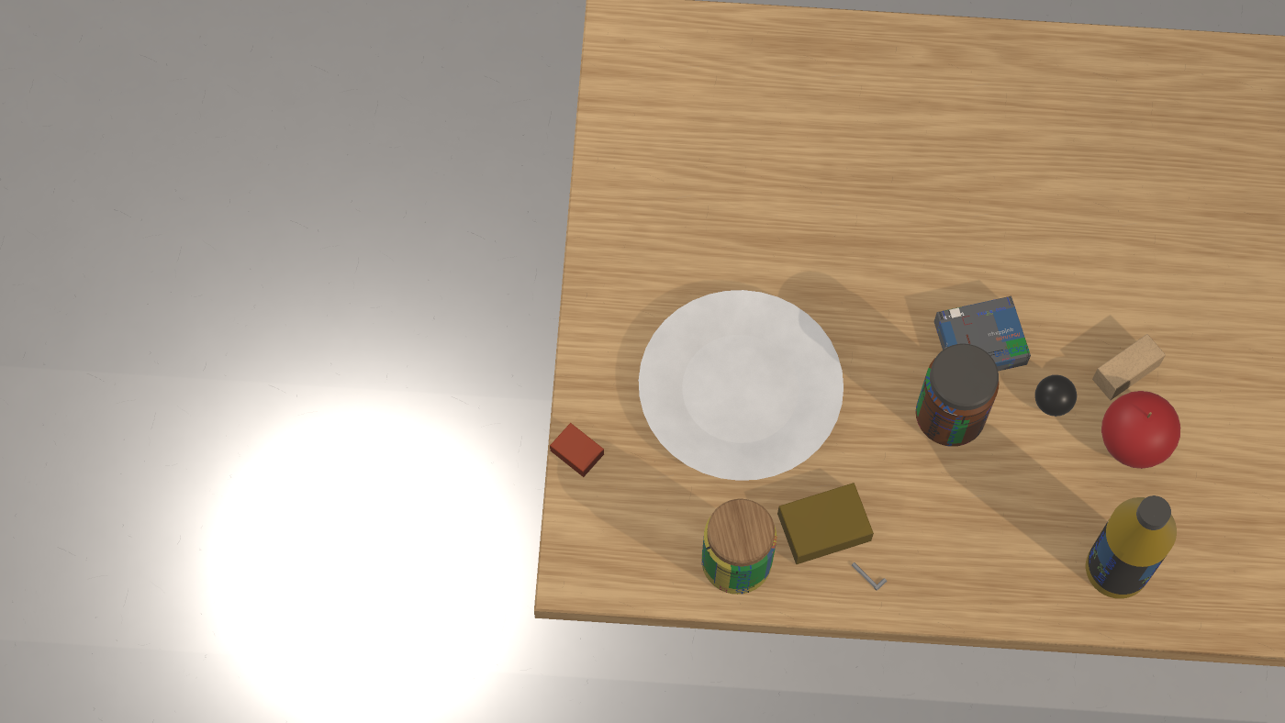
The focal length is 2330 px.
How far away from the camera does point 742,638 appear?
3.113m

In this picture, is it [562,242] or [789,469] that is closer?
[789,469]

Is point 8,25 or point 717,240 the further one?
point 8,25

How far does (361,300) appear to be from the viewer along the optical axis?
329.6 centimetres

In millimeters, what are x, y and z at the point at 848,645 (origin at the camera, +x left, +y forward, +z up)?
(-275, 3110, -379)

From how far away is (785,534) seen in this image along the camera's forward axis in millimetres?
2358

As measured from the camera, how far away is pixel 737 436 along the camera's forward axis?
239.7 cm

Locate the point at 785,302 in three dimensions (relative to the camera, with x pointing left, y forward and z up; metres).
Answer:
(-0.150, 2.440, 0.062)

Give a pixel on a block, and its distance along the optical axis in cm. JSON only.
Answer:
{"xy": [576, 450], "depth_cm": 237.5}

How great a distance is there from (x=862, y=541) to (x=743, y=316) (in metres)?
0.273

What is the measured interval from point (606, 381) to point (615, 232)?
0.562ft

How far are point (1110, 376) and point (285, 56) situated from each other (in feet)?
5.015

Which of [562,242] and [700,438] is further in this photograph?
[562,242]

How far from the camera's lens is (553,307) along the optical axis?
3.293 m

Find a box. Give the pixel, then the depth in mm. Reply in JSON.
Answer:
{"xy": [1128, 367], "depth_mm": 2399}

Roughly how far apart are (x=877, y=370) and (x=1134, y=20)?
1.267m

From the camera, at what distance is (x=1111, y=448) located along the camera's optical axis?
235.4 cm

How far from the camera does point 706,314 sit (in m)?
2.439

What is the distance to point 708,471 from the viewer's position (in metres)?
2.368
